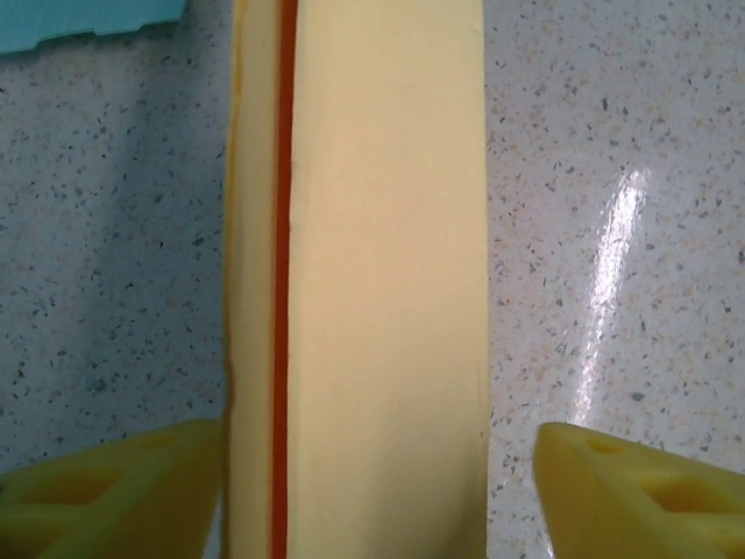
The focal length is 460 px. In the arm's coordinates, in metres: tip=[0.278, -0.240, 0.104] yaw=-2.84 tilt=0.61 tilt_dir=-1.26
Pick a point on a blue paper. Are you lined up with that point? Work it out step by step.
Blue paper: pixel (29, 22)
Spot straight below the gripper: (378, 445)
Gap right in the image ~ -0.149 m
Gap up in the image ~ 0.154 m
Image right, in the arm's axes = (cos(yaw), sin(yaw)) = (cos(-2.84), sin(-2.84)) = (-0.955, -0.297)
Image up, in the arm's axes = (-sin(yaw), cos(yaw)) = (0.297, -0.955)
Move = gap right * image right + gap up * image up = -0.149 * (-0.955, -0.297) + 0.154 * (0.297, -0.955) = (0.188, -0.103) m
New position = tip + move = (0.278, -0.240) + (0.188, -0.103) = (0.466, -0.343) m
Length of the move = sqrt(0.188**2 + (-0.103)**2) = 0.214 m
Lined up (within 0.02 m)? 0.214 >= 0.02, so no
